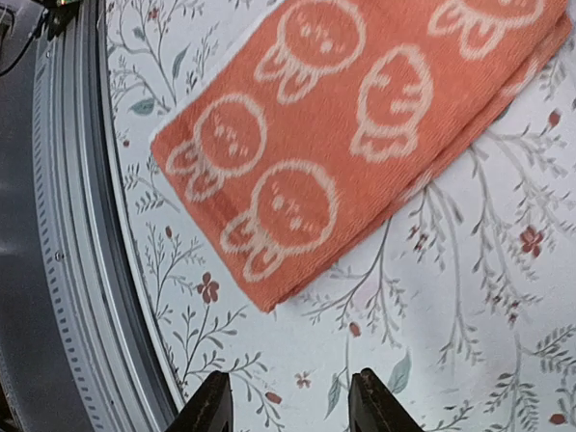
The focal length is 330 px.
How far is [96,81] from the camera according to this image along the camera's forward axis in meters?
0.268

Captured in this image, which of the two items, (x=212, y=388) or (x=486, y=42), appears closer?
(x=212, y=388)

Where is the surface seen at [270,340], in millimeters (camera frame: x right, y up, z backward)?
(-10, -72, -181)

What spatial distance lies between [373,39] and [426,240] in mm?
103

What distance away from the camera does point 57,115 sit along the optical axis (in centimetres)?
29.8

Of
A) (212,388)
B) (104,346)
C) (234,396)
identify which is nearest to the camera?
(212,388)

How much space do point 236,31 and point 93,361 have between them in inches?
12.16

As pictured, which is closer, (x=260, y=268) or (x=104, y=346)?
(x=260, y=268)

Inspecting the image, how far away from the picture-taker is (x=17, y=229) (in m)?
0.341

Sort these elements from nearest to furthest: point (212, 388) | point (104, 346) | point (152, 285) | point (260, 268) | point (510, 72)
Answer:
point (212, 388) < point (510, 72) < point (260, 268) < point (152, 285) < point (104, 346)

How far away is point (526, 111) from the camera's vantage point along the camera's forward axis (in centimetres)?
12.7

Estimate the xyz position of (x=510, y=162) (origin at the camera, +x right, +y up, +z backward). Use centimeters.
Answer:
(10.6, 2.6, -13.1)

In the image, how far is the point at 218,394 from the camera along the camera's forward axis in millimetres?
81

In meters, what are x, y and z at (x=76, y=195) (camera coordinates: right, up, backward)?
(-0.201, 0.020, -0.269)

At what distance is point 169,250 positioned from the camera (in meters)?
0.215

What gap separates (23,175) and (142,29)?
26.4 centimetres

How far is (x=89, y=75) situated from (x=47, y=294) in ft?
0.798

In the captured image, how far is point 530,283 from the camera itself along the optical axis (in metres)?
0.125

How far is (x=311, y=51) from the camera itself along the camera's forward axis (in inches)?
6.29

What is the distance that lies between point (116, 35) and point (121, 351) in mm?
295

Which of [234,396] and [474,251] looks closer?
[474,251]

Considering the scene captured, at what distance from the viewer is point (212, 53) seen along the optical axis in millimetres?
205
